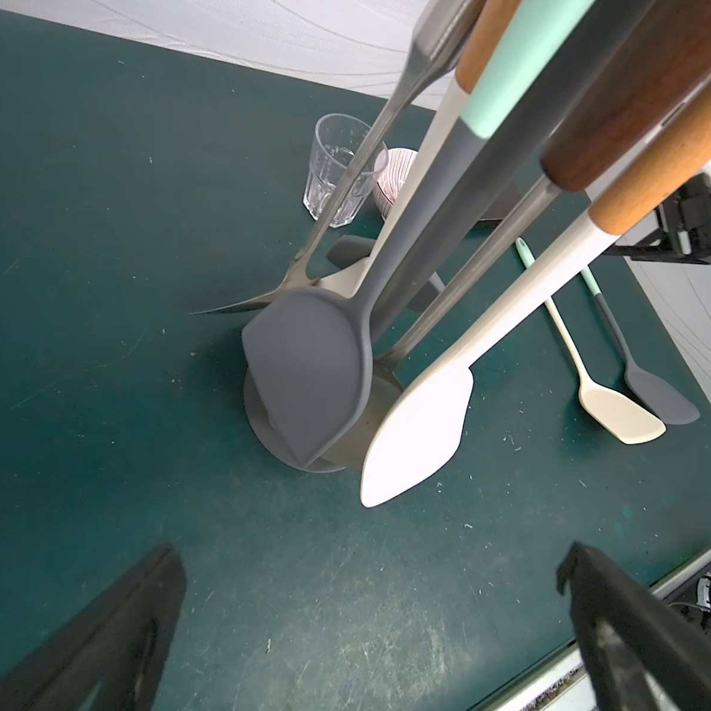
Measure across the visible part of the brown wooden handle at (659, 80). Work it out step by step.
Real size: about 1.8 cm
Edges: (624, 42), (679, 102)
Size in the image = sqrt((679 - 624)^2 + (102 - 42)^2) = 81 px
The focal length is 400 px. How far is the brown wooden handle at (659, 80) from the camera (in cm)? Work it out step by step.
Depth = focal length * real size / size in the image = 400 * 1.8 / 81 = 8.9 cm
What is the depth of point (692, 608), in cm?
43.0
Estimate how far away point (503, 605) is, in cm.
36.2
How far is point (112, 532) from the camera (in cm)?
27.6
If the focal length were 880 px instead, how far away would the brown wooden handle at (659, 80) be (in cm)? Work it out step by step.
Depth = focal length * real size / size in the image = 880 * 1.8 / 81 = 19.6 cm
